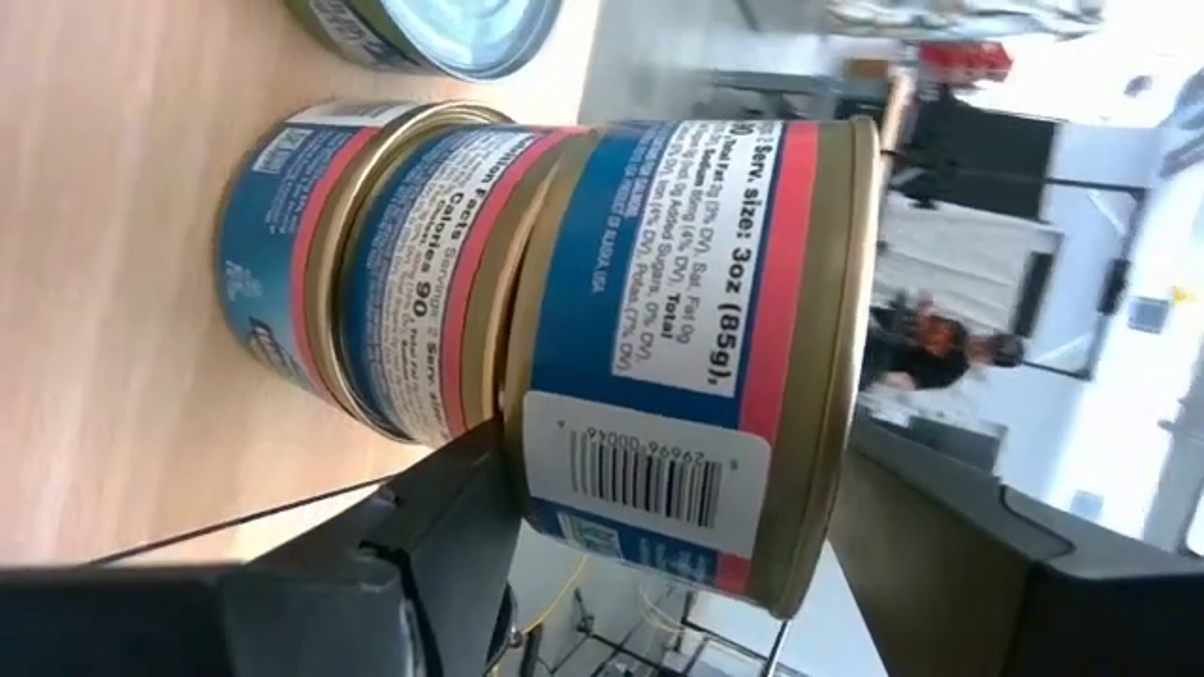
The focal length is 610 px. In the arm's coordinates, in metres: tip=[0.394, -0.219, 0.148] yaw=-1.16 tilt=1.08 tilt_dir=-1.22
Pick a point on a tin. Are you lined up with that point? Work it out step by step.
Tin: at (687, 328)
Going straight down, the gripper lands at: (267, 327)
Offset right in the image ≈ -0.011 m (measured in the arm's xy plane; from this camera angle, the point appears right of the landing spot)
Offset up in the image ≈ 0.028 m
Image right, in the arm's axes = (cos(yaw), sin(yaw)) = (cos(-1.16), sin(-1.16)) = (0.399, -0.917)
Image up, in the arm's axes = (-sin(yaw), cos(yaw)) = (0.917, 0.399)
Move = offset right × image right + offset up × image up = -0.011 × (0.399, -0.917) + 0.028 × (0.917, 0.399) = (0.021, 0.021) m
Target = tip + move = (0.394, -0.219) + (0.021, 0.021) = (0.415, -0.198) m
Distance to move = √(0.021² + 0.021²) = 0.030 m
Lined up (within 0.02 m)? 0.030 ≥ 0.02, so no
